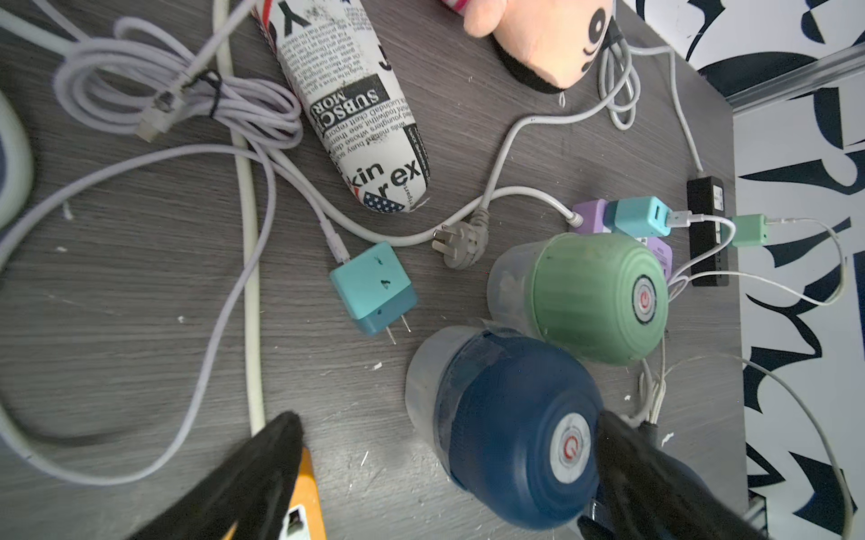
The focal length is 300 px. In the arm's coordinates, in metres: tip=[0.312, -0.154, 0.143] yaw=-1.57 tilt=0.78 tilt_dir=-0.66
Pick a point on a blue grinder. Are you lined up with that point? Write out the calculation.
Blue grinder: pixel (515, 430)
Where the gripper would land if it went straight down: (344, 362)
Offset right in the image ~ 0.048 m
Offset up in the image ~ -0.015 m
Image right, in the arm's axes = (cos(yaw), sin(yaw)) = (cos(-1.57), sin(-1.57)) = (0.001, -1.000)
Image up, in the arm's axes = (-sin(yaw), cos(yaw)) = (1.000, 0.001)
Move = offset right * image right + offset up * image up = 0.048 * (0.001, -1.000) + (-0.015) * (1.000, 0.001) = (-0.015, -0.048) m
Goal = tip + move = (0.312, -0.154) + (-0.015, -0.048) = (0.297, -0.202) m
Length of the move = sqrt((-0.015)**2 + (-0.048)**2) = 0.050 m
Lined up (within 0.02 m)? 0.050 >= 0.02, so no
